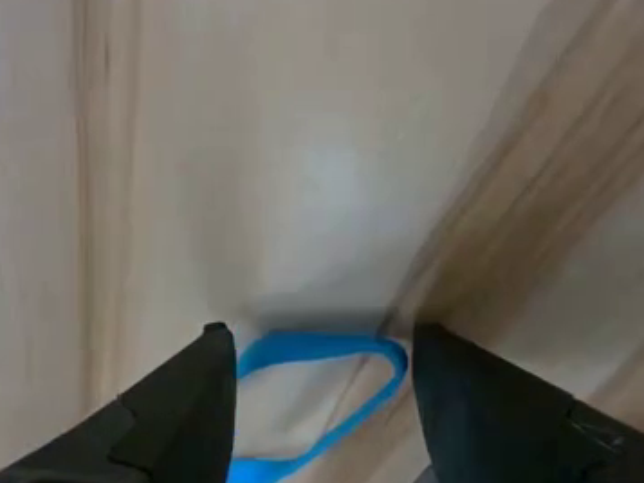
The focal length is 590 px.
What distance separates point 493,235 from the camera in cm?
9.3

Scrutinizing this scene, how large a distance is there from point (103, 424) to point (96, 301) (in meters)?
0.048

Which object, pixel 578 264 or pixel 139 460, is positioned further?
pixel 578 264

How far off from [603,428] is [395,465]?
0.255 ft

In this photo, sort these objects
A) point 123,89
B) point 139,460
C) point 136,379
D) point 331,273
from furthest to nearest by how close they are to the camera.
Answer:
1. point 136,379
2. point 331,273
3. point 123,89
4. point 139,460

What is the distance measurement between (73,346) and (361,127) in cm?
7.9

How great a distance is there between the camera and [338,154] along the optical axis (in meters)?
0.085

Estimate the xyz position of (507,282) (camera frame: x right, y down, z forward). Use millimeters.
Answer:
(30, 7, 99)

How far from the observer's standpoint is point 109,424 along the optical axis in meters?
0.066

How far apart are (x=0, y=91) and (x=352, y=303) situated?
6.6 cm

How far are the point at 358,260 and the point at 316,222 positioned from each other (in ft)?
0.034

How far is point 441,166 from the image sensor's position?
3.37 inches

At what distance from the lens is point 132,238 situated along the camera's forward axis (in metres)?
0.098

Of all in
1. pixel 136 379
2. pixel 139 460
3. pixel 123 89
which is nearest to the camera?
pixel 139 460

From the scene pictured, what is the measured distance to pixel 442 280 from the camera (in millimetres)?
100

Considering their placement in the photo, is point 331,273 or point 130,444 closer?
point 130,444

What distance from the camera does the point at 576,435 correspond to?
0.221 feet

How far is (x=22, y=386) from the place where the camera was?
131 millimetres

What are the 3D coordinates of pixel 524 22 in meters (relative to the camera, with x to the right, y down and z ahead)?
(0.024, -0.026, 0.072)

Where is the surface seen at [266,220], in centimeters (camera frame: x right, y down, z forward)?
(-0.9, -0.3, 9.4)

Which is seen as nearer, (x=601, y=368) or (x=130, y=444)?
(x=130, y=444)

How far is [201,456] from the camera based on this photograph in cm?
7.7

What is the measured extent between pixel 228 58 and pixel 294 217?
27 millimetres
